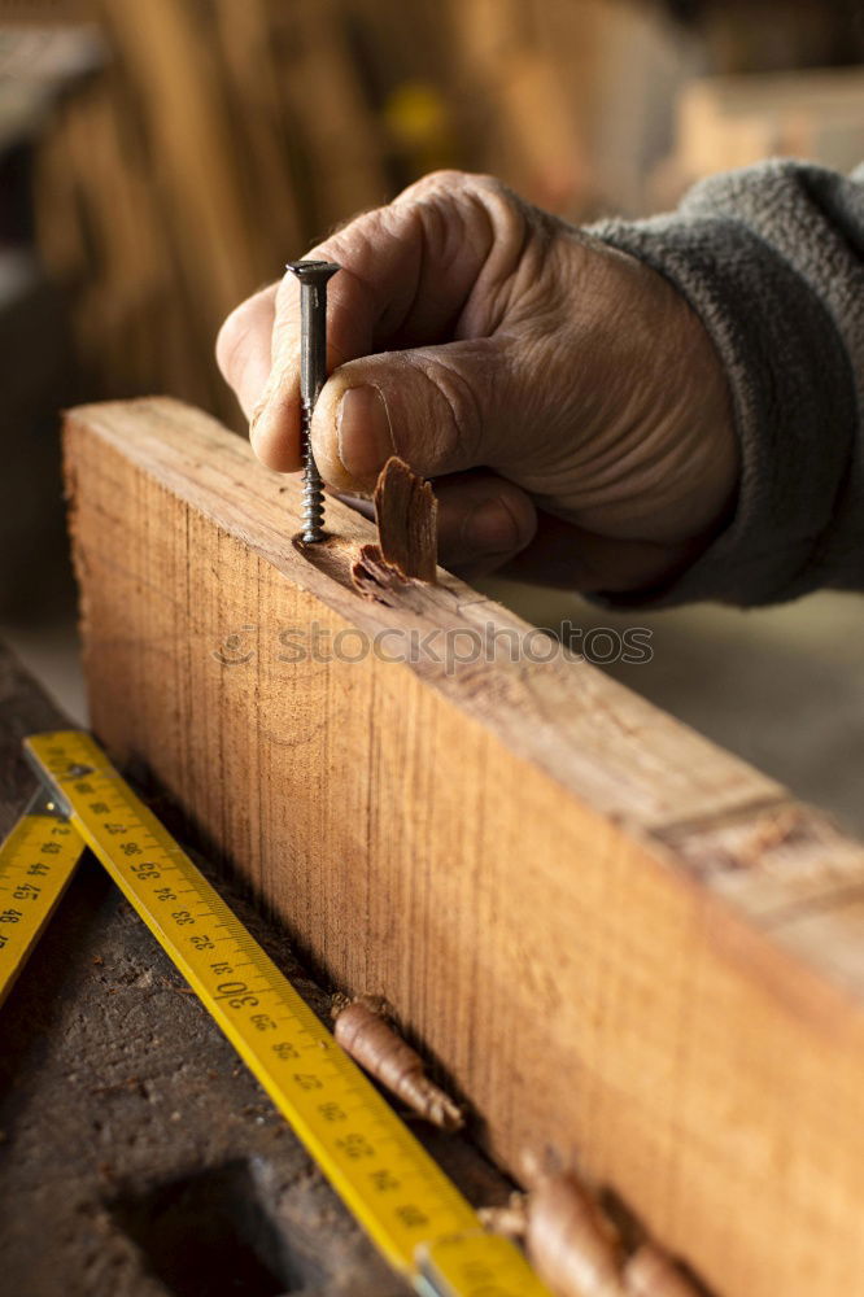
Could you tell me the width of the wood splinter at (400, 533) (metres)? 0.010
Need the bigger of the wood splinter at (400, 533) and the screw at (313, 378). screw
